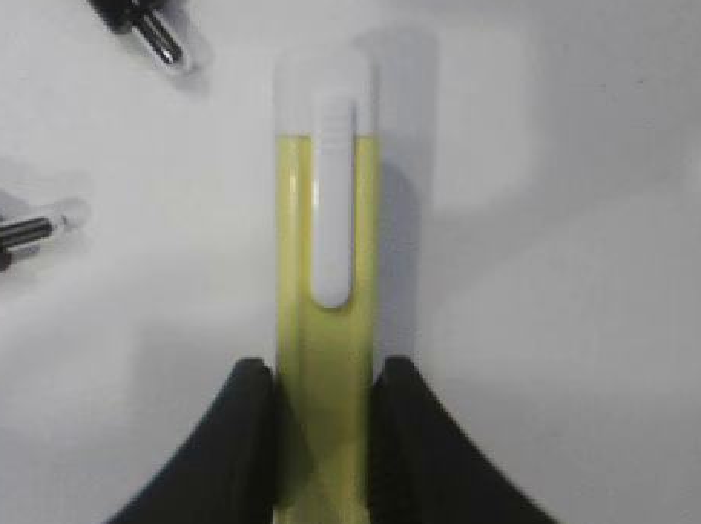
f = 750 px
sensor-to-yellow utility knife at column 324, row 393 distance - 4 inches
range to point column 278, row 304 - 4 inches
measured distance point column 34, row 245 to point column 278, row 304 - 2 inches
camera range to point column 236, row 23 - 5 inches
point column 34, row 245 distance to camera - 5 inches
viewer distance to point column 454, row 184 - 6 inches
